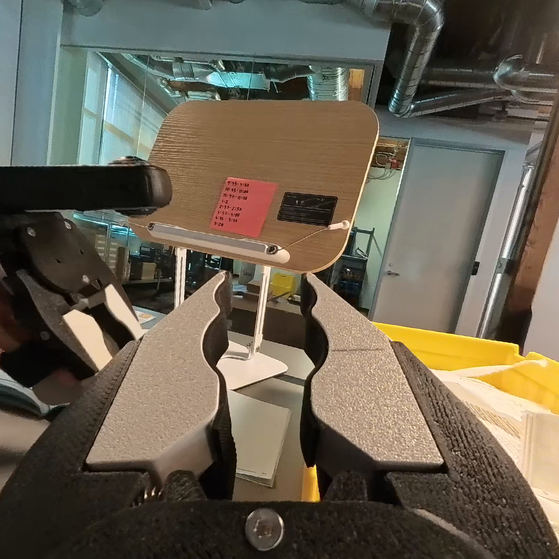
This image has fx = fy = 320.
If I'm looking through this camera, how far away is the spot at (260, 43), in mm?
2808
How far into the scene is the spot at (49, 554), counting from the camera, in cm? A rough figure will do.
5
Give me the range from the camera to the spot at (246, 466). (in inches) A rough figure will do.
9
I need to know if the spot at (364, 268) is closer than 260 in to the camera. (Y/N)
Y
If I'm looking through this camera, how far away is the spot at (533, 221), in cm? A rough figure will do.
245
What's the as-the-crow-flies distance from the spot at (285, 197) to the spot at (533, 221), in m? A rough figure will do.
2.73
